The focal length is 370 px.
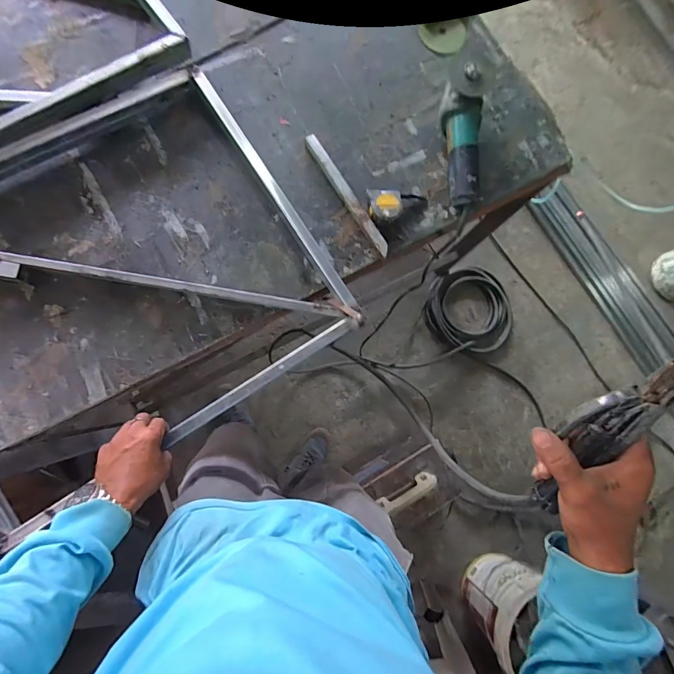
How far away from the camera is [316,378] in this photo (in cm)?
136.7

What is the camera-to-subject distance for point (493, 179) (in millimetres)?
745

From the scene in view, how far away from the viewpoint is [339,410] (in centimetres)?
135.0

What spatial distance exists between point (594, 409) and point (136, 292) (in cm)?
66.8

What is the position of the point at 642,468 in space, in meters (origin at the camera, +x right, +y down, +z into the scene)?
(0.258, 0.111, 0.315)

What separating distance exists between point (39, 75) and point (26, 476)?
0.945 meters

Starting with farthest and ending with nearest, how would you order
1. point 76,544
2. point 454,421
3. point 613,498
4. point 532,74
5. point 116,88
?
point 532,74 > point 454,421 > point 116,88 > point 76,544 > point 613,498

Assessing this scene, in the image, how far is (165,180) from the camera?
684mm

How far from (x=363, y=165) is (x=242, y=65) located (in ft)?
0.984

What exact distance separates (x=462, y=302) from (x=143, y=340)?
1176 mm

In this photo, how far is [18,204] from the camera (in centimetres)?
64.2

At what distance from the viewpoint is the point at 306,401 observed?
1.352m

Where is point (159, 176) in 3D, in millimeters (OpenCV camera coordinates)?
(-326, -294, 684)

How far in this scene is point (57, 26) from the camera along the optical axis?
0.709m

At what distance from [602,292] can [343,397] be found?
46.63 inches

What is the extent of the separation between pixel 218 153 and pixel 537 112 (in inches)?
25.94

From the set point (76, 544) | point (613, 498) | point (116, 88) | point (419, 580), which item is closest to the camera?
point (613, 498)

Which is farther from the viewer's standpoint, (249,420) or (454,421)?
(454,421)

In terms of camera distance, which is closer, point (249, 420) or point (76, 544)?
point (76, 544)

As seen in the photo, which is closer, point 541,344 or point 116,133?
point 116,133

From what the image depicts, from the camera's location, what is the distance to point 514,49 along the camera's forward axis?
1.712 metres

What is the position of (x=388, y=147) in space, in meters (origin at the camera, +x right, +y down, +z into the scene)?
(0.104, -0.378, 0.748)

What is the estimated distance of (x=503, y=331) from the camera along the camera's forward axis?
1485 mm
